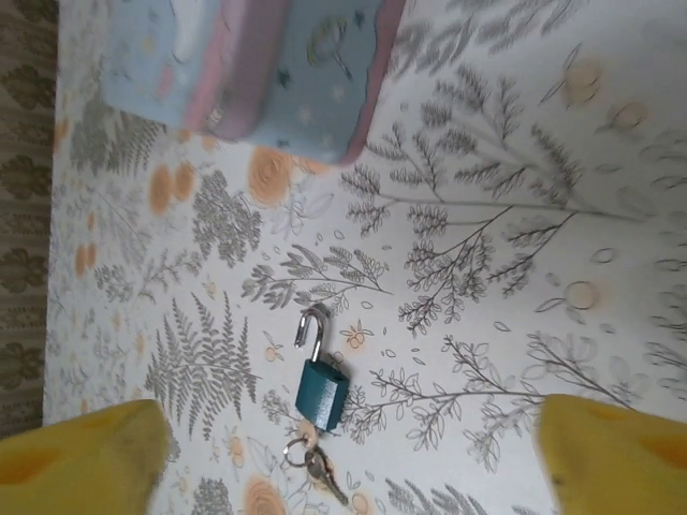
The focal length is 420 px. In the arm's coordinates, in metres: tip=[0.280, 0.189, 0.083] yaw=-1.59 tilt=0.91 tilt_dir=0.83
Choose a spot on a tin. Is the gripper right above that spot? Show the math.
Tin: pixel (268, 74)
Spot straight below the gripper: (495, 373)
Offset right in the picture ≈ -0.048 m
Offset up in the picture ≈ 0.105 m
Picture right, in the arm's axes = (cos(yaw), sin(yaw)) = (cos(-1.59), sin(-1.59)) = (-0.019, -1.000)
Picture up, in the arm's axes = (-sin(yaw), cos(yaw)) = (1.000, -0.019)
Move = offset right * picture right + offset up * picture up = -0.048 * (-0.019, -1.000) + 0.105 * (1.000, -0.019) = (0.106, 0.046) m
New position = tip + move = (0.280, 0.189) + (0.106, 0.046) = (0.386, 0.235) m
Length of the move = sqrt(0.106^2 + 0.046^2) = 0.116 m
Lined up (within 0.02 m)? 0.116 >= 0.02, so no
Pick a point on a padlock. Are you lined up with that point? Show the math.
Padlock: pixel (322, 391)
Spot straight below the gripper: (495, 373)
Offset right in the picture ≈ -0.078 m
Offset up in the picture ≈ -0.013 m
Picture right, in the arm's axes = (cos(yaw), sin(yaw)) = (cos(-1.59), sin(-1.59)) = (-0.019, -1.000)
Picture up, in the arm's axes = (-sin(yaw), cos(yaw)) = (1.000, -0.019)
Move = offset right * picture right + offset up * picture up = -0.078 * (-0.019, -1.000) + (-0.013) * (1.000, -0.019) = (-0.012, 0.078) m
New position = tip + move = (0.280, 0.189) + (-0.012, 0.078) = (0.268, 0.267) m
Length of the move = sqrt((-0.012)^2 + 0.078^2) = 0.079 m
Lined up (within 0.02 m)? 0.079 >= 0.02, so no
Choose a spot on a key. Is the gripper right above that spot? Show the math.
Key: pixel (322, 472)
Spot straight below the gripper: (495, 373)
Offset right in the picture ≈ -0.089 m
Offset up in the picture ≈ -0.055 m
Picture right, in the arm's axes = (cos(yaw), sin(yaw)) = (cos(-1.59), sin(-1.59)) = (-0.019, -1.000)
Picture up, in the arm's axes = (-sin(yaw), cos(yaw)) = (1.000, -0.019)
Move = offset right * picture right + offset up * picture up = -0.089 * (-0.019, -1.000) + (-0.055) * (1.000, -0.019) = (-0.053, 0.090) m
New position = tip + move = (0.280, 0.189) + (-0.053, 0.090) = (0.227, 0.279) m
Length of the move = sqrt((-0.053)^2 + 0.090^2) = 0.104 m
Lined up (within 0.02 m)? 0.104 >= 0.02, so no
